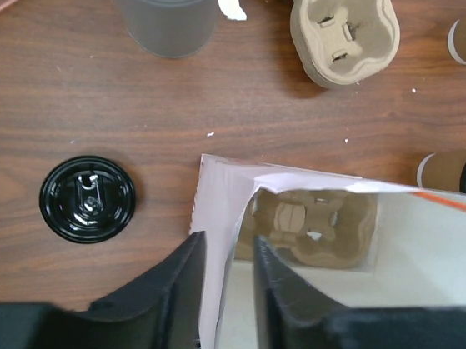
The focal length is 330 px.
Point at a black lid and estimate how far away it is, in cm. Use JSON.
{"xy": [87, 193], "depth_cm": 34.0}
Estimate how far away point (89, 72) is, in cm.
34.7
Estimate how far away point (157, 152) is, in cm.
37.1
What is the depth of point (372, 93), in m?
0.416
